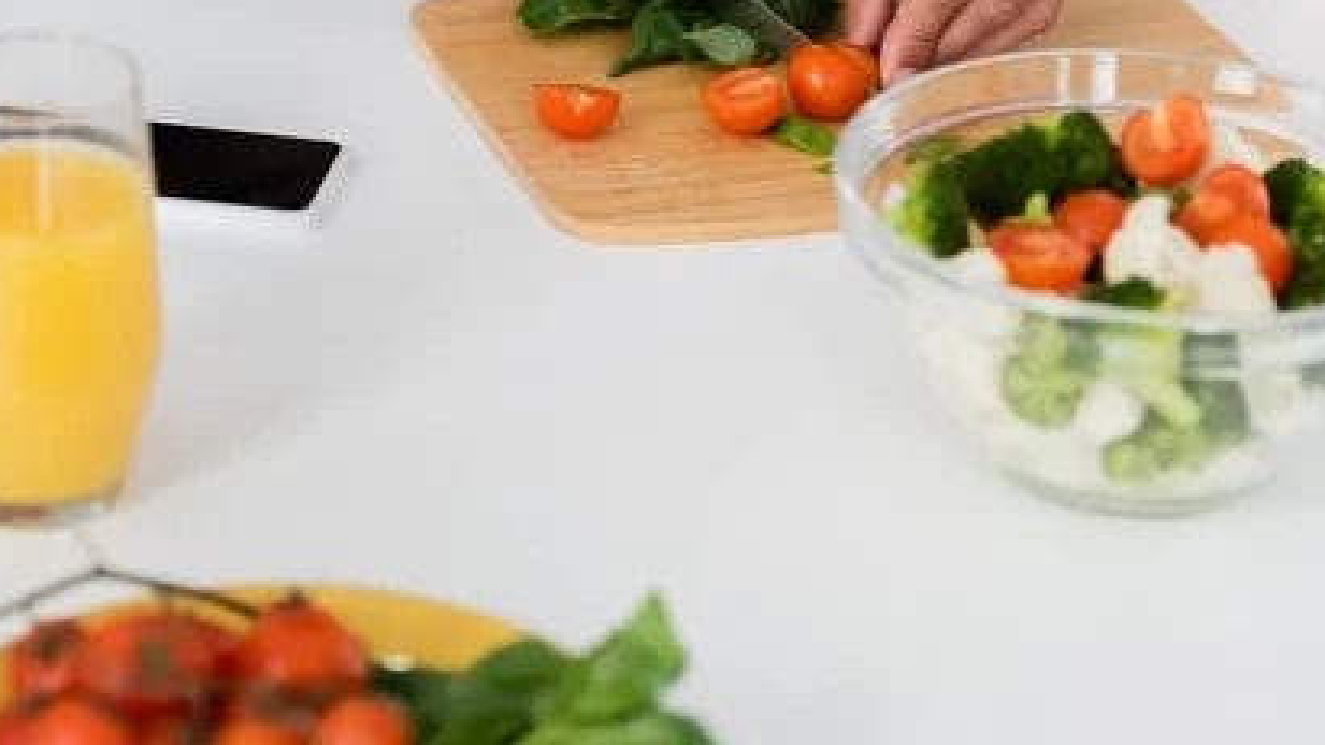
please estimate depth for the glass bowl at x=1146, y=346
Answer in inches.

52.3in

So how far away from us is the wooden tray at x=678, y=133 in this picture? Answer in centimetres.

160.9cm

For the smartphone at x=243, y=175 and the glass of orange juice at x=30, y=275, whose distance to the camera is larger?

the smartphone

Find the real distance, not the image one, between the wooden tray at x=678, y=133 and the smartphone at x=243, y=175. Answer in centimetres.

17.0cm

